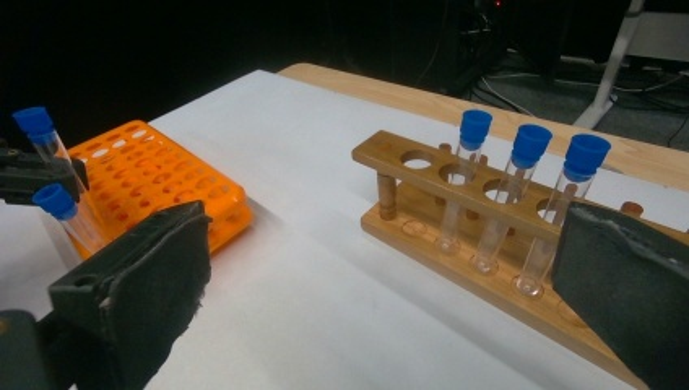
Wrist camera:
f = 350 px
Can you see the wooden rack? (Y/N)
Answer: Y
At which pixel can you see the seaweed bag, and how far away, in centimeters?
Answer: Seaweed bag not found
